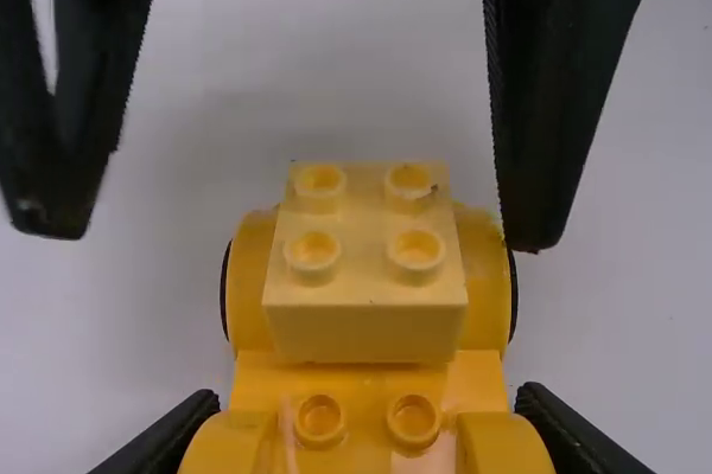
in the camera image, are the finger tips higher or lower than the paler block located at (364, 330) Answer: Lower
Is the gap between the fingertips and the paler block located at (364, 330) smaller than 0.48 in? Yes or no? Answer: No
